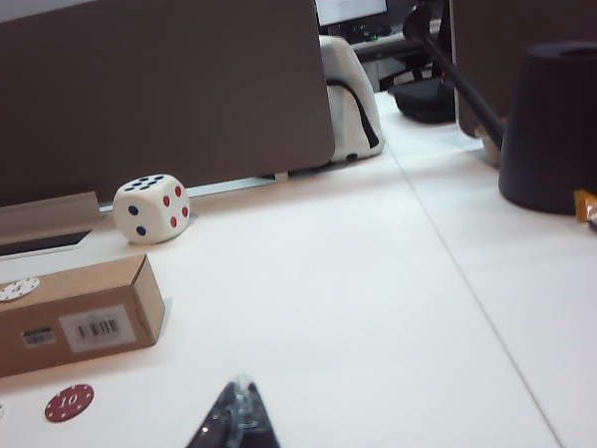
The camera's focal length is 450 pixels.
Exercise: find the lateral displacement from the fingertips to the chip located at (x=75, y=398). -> About 16.7 cm to the left, I think.
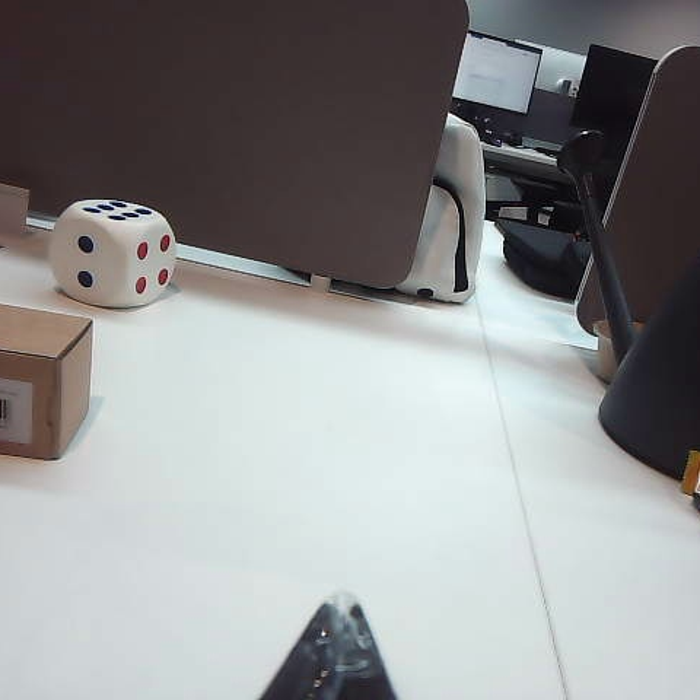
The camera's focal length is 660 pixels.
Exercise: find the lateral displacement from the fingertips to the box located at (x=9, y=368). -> About 21.4 cm to the left, I think.
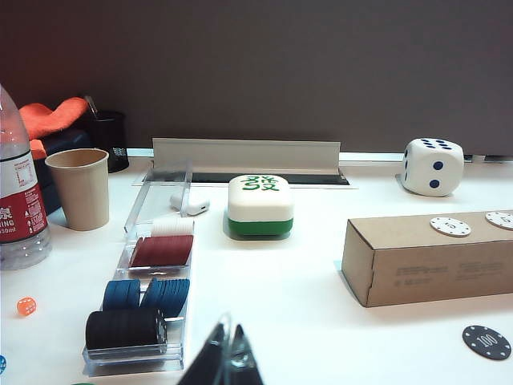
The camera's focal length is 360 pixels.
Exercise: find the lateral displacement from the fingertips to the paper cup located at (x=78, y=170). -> About 22.0 cm to the left, I think.
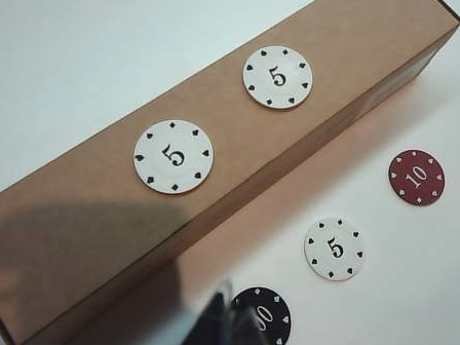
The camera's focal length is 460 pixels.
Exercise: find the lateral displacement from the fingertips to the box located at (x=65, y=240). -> About 8.7 cm to the left, I think.
